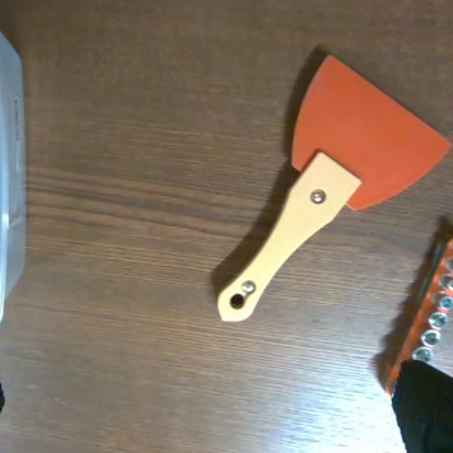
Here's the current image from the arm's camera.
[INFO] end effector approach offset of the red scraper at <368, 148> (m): 0.195
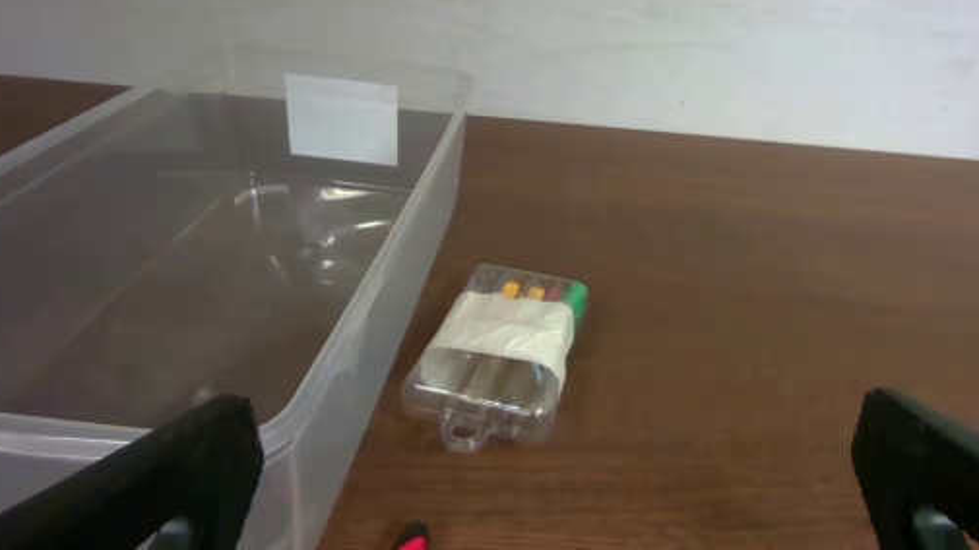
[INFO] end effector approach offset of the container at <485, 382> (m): 0.176
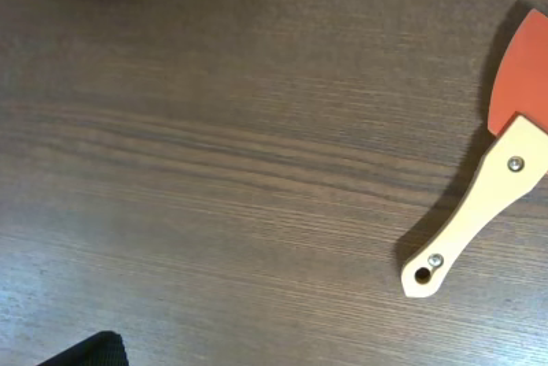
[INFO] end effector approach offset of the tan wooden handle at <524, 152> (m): 0.180
